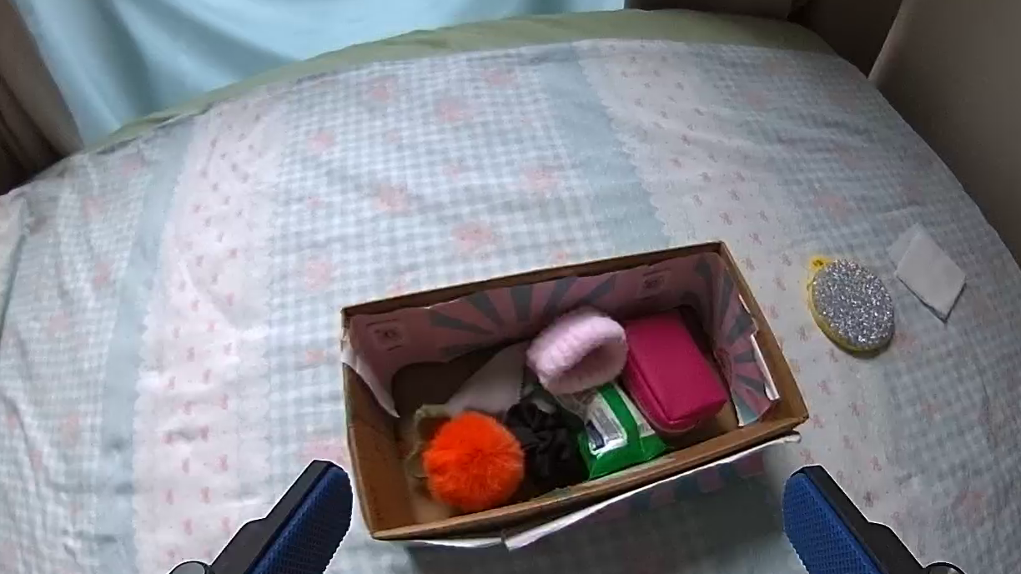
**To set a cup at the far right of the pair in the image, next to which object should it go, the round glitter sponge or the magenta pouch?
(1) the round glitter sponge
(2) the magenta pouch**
(1) the round glitter sponge

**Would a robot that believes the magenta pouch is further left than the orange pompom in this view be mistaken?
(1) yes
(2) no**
(1) yes

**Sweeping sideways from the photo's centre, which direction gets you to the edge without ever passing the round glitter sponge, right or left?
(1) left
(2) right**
(1) left

